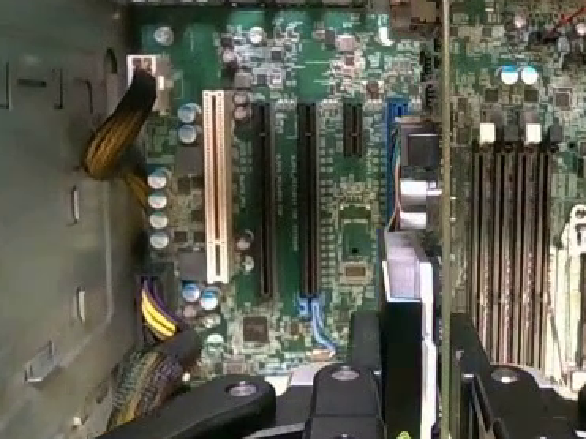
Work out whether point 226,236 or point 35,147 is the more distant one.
point 226,236

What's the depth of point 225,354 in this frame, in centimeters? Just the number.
30.5

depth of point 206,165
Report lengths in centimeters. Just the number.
27.7

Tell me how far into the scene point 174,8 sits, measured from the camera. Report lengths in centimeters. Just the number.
28.0

